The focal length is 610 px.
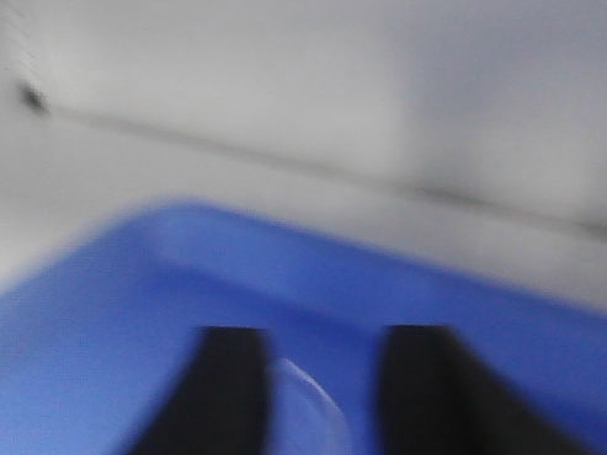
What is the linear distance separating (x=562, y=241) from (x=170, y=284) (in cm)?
23.2

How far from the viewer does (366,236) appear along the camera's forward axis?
0.38 m

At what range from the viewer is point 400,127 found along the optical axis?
393 millimetres

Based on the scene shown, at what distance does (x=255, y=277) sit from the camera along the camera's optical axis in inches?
13.18

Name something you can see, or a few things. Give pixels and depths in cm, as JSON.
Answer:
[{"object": "blue tray floor", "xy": [92, 338], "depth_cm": 31.8}]

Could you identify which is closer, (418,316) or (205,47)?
(418,316)

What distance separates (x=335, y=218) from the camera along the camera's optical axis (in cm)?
40.8

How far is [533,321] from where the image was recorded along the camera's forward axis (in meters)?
0.26

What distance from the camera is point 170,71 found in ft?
1.61

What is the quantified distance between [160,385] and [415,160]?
0.702 ft

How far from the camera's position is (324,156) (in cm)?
44.1

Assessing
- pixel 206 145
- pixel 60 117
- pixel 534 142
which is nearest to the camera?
pixel 534 142

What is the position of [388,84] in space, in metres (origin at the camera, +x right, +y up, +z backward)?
(0.054, 0.091, -0.383)

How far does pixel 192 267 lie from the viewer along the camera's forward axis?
35.3 cm

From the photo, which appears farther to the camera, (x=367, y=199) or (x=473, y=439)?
(x=367, y=199)

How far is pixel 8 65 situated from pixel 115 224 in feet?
1.09

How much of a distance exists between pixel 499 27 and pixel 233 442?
1.008 feet

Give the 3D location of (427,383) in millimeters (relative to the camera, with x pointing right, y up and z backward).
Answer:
(19, -23, -92)
